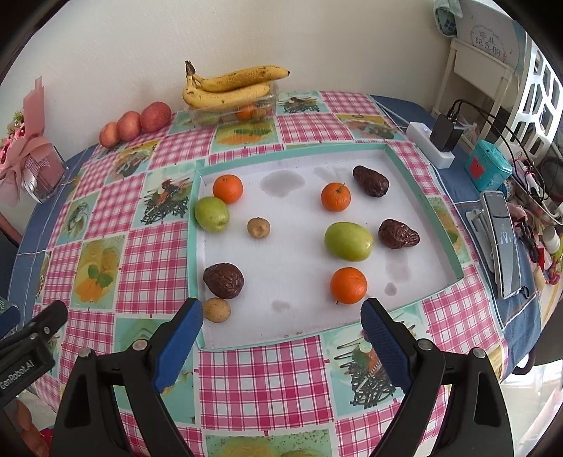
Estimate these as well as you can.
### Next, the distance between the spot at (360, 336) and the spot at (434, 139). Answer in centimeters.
about 36.7 cm

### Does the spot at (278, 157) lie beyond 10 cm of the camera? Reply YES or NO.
YES

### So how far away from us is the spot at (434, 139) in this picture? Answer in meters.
about 0.292 m

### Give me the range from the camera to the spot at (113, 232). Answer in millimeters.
about 263 mm

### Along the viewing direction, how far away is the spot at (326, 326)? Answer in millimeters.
about 194 mm

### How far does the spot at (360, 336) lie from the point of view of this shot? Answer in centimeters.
about 18.7 cm

